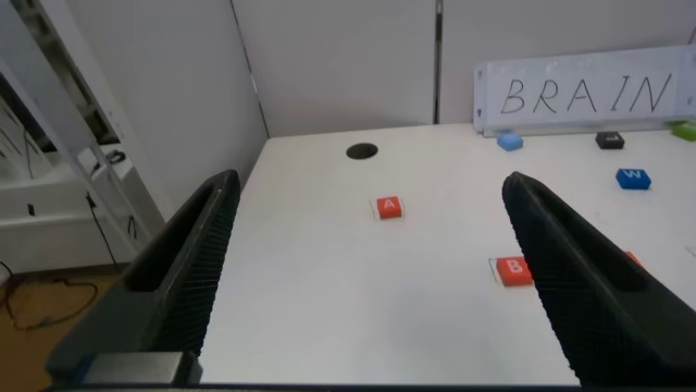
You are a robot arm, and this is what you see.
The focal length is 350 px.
Q: quick q: the spot at 422,85 under 30 centimeters from the cam? True or false?
A: false
Q: quick q: the spot at 355,342 farther from cam than the spot at 622,94? True or false?
A: false
Q: What distance is the spot at 285,51 from the camera at?
A: approx. 66.3 centimeters
Q: Which one is more in the foreground, the spot at 99,276 or the spot at 301,215?
A: the spot at 301,215
Q: What depth does the camera see the spot at 421,75 at?
A: approx. 63.9 centimeters
